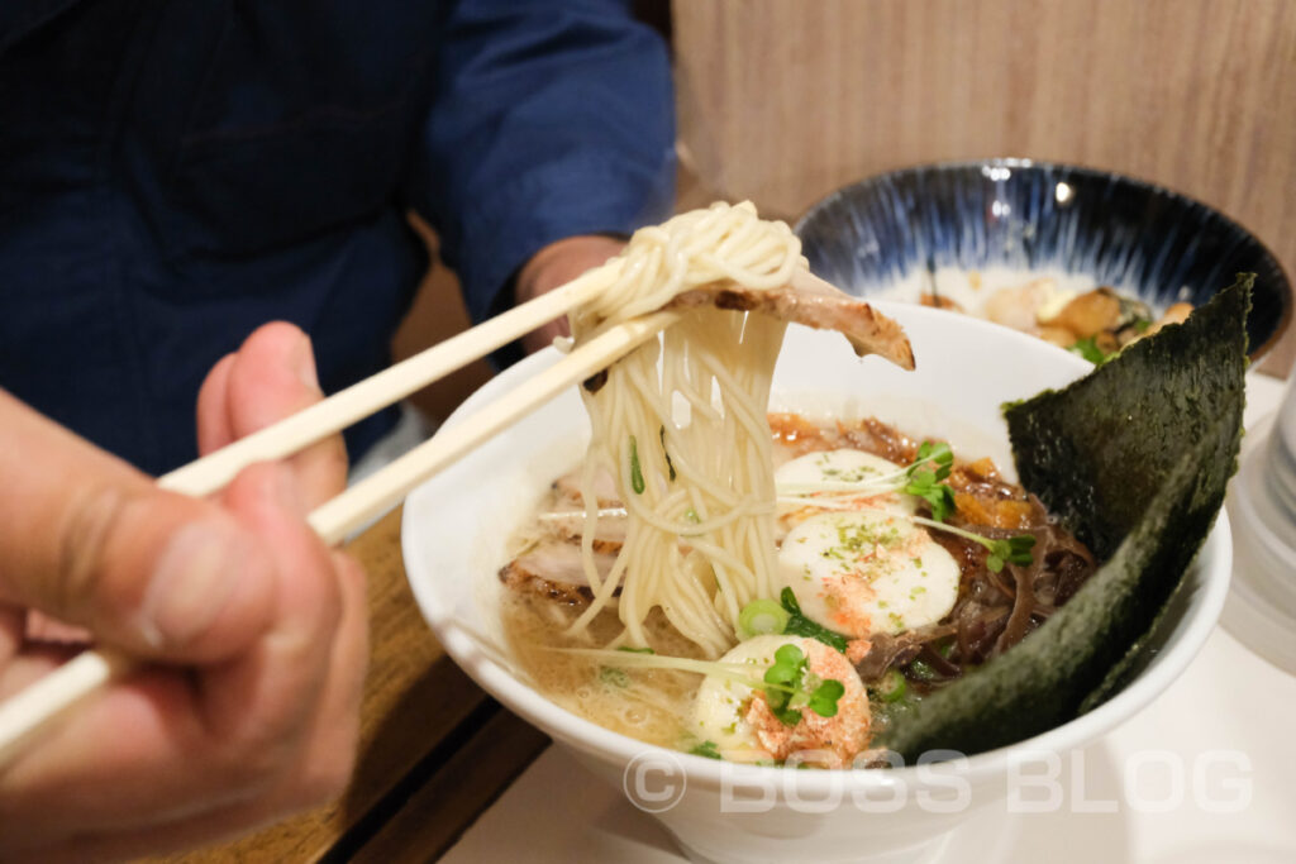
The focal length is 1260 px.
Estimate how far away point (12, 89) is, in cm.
42.4
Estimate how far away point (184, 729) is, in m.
0.221
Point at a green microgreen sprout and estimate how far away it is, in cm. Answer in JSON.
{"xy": [991, 545], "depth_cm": 34.4}
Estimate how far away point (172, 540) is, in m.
0.204
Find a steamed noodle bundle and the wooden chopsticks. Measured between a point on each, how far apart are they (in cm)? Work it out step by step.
Steamed noodle bundle: pixel (687, 428), depth ≈ 34.1 cm
Wooden chopsticks: pixel (384, 386), depth ≈ 25.7 cm
Offset in the image plane ≈ 6.5 cm
Depth offset = 34.1 - 25.7 = 8.4 cm
Total distance = √(offset in the image plane² + depth offset²) = √(6.5² + 8.4²) = 10.6 cm
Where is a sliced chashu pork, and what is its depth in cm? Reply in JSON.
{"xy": [811, 313], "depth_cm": 29.7}
